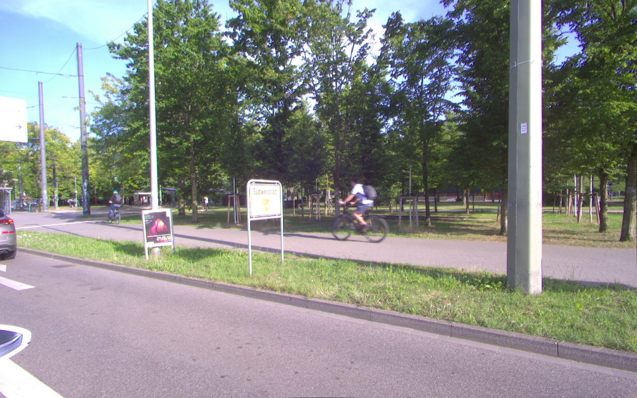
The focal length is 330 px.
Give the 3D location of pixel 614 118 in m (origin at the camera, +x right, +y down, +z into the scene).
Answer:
(6.63, -1.87, 7.30)

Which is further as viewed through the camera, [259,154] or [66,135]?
[66,135]

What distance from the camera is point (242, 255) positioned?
25.9 feet

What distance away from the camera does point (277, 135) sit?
14.9m

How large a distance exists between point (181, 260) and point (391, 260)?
190 inches

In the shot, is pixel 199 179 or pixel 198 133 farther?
pixel 199 179

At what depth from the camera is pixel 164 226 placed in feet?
27.2

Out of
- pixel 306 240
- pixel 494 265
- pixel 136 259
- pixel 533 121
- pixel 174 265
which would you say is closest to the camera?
pixel 533 121

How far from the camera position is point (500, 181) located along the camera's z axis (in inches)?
387

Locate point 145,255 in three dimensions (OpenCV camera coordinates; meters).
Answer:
(-4.56, 1.27, 8.55)

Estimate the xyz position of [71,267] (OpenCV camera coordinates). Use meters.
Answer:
(-6.12, 1.47, 8.05)

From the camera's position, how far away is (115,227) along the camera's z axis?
15.8 meters

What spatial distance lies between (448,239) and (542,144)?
5593 mm

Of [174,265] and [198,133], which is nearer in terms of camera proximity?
[174,265]

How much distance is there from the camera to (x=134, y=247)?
9581 millimetres

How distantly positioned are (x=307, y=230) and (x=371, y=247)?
4.46 meters

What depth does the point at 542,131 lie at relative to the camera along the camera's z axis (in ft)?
14.8

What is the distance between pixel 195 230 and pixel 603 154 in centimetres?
1429

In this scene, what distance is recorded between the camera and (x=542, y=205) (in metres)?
4.57

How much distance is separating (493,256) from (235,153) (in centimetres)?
1285

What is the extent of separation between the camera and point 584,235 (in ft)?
34.8

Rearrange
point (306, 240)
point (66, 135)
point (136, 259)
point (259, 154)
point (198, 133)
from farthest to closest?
point (66, 135) → point (198, 133) → point (259, 154) → point (306, 240) → point (136, 259)

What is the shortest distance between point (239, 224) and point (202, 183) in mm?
5192
